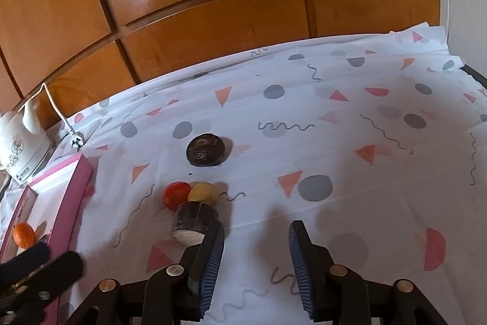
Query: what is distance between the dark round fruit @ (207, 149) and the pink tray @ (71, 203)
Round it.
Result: Roughly 19 centimetres in a straight line.
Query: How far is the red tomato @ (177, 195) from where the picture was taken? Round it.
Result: Depth: 20 centimetres.
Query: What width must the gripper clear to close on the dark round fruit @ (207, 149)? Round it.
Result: I'd say 4 centimetres.
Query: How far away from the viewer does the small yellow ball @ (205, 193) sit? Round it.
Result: Approximately 20 centimetres.
